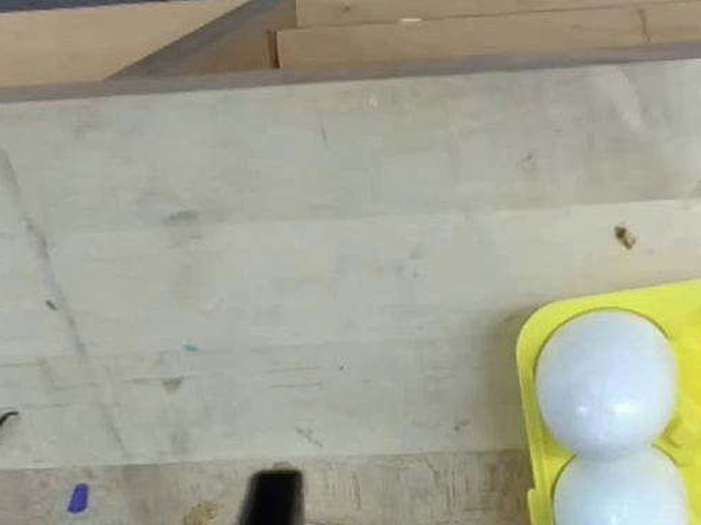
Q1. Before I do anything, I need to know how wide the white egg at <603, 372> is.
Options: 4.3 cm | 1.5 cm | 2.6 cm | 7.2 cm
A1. 4.3 cm

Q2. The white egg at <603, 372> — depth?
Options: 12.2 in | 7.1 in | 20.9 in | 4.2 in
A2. 12.2 in

